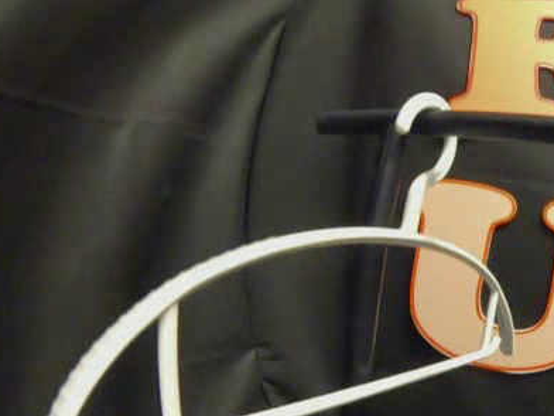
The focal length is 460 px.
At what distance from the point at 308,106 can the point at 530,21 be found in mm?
390

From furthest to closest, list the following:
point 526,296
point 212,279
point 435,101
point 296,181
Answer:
point 296,181 > point 526,296 > point 435,101 > point 212,279

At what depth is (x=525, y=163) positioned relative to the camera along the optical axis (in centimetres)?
57.1

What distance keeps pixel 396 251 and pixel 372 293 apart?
1.463ft

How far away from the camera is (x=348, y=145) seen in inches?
28.13

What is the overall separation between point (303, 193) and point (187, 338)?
310 millimetres

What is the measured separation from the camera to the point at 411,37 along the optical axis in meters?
0.697

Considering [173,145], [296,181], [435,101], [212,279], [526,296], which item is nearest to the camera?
[212,279]

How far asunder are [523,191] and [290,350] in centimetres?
46.8

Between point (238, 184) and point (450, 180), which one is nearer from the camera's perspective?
point (450, 180)

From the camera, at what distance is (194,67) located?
0.658m

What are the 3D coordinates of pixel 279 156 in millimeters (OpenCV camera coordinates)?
(-1, -95, 765)

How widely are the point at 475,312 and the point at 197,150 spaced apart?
1.657 ft

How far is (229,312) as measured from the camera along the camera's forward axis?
2.423 ft

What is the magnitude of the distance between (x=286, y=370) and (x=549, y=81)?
26.43 inches

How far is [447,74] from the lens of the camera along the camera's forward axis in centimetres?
65.6

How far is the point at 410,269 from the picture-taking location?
661 mm

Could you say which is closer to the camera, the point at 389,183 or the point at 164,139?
the point at 389,183

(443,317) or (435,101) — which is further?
(443,317)

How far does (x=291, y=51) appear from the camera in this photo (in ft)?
2.608

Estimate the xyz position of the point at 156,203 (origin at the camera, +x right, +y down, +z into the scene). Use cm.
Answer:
(-17.5, -1.6, 62.9)

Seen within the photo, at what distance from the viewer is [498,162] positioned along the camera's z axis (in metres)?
0.589

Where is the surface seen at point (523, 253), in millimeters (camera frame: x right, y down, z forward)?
(340, 68, 555)
